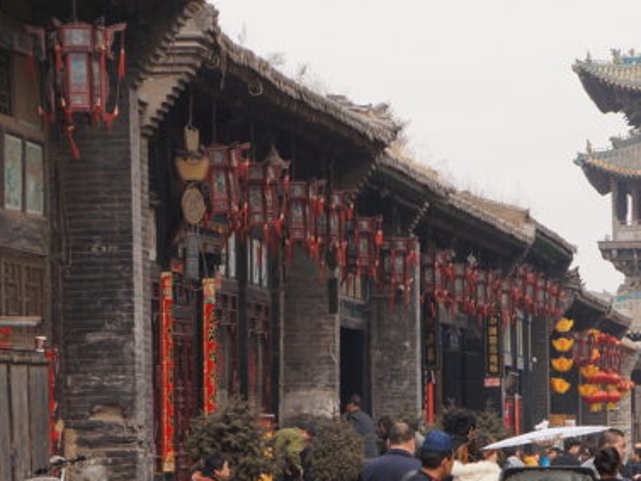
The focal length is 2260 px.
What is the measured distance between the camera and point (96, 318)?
1890cm

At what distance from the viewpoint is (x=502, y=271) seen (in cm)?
3927

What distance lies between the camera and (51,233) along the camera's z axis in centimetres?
1880

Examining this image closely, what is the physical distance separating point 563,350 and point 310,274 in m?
20.9

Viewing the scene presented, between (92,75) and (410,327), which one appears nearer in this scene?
(92,75)

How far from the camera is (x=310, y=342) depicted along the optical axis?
2743 cm

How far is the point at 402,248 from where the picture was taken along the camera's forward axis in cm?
2860

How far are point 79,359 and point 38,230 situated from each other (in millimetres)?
1237

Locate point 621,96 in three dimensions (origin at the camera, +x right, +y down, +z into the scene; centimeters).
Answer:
(850, -407, 6435)

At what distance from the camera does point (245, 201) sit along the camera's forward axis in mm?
21674

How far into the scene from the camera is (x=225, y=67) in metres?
20.2

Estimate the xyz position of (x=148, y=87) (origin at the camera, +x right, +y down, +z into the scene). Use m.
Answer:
(-1.47, -1.30, 19.36)

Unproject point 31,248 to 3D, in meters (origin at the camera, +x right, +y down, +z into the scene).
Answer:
(-2.33, 0.07, 18.18)

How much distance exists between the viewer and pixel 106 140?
1898 centimetres

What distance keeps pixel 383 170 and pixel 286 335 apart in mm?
2318

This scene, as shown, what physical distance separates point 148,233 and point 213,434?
6.35 feet

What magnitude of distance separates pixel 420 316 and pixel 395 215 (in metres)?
2.94

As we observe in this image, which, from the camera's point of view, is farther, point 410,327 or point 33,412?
point 410,327

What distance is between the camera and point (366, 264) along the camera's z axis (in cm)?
2597

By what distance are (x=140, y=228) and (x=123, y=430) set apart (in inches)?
67.5
